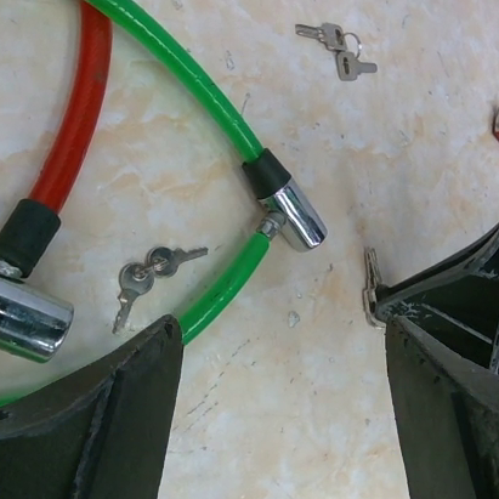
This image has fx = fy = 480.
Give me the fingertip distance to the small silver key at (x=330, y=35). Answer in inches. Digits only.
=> 9.2
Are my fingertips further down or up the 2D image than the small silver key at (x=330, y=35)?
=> down
